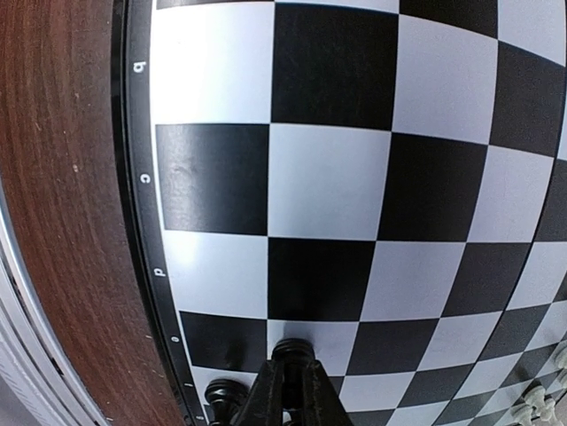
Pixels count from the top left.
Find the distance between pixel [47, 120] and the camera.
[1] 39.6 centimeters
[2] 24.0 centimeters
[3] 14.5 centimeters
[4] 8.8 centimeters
4
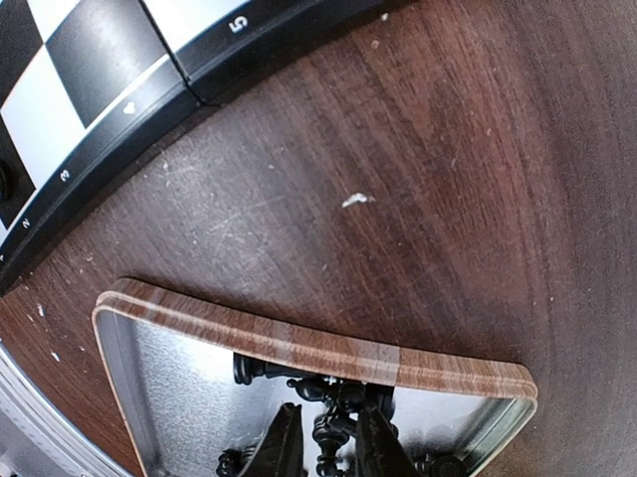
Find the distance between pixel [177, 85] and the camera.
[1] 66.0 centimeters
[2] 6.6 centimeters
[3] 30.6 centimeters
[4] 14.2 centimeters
2
